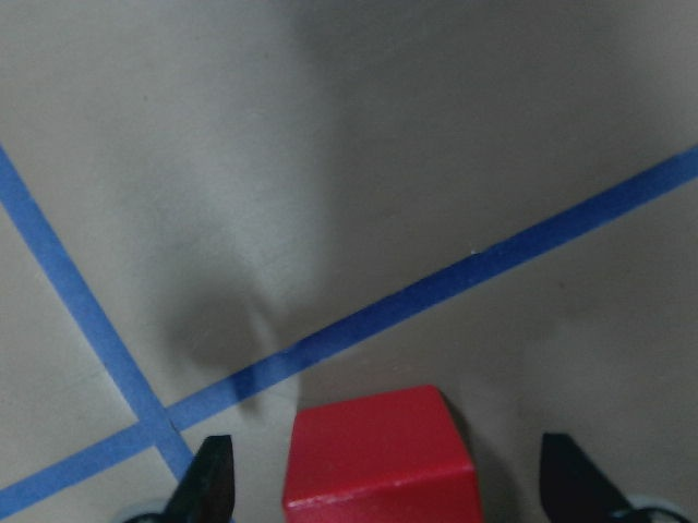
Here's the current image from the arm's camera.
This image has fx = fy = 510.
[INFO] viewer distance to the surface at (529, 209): 163 millimeters
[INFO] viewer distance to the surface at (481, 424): 176 millimeters
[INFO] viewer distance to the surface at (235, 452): 175 millimeters
